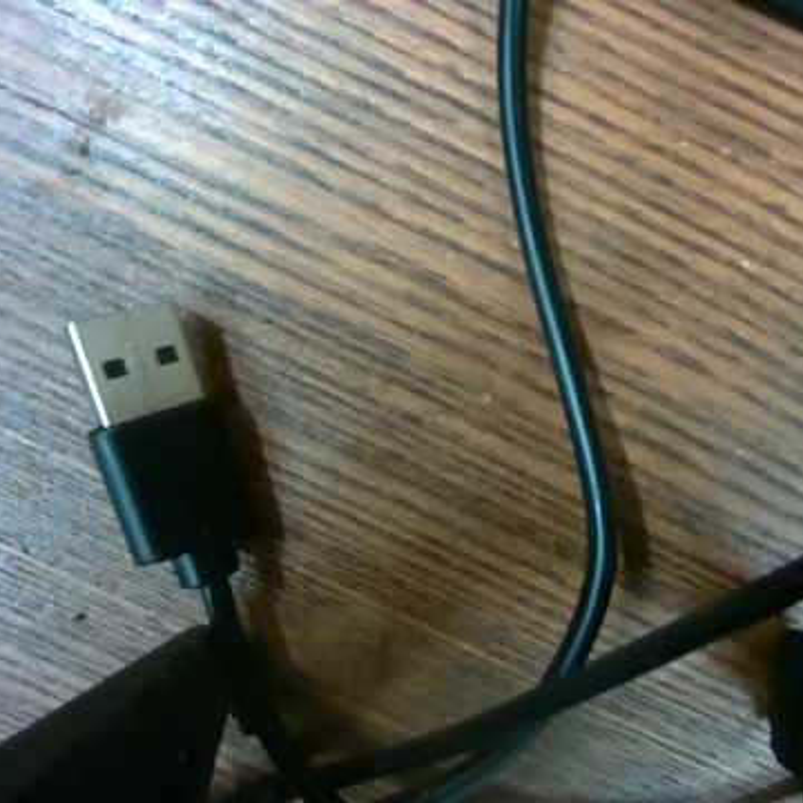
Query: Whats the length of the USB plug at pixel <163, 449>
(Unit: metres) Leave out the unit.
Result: 0.036
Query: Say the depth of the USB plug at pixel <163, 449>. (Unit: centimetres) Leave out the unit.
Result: 8.9
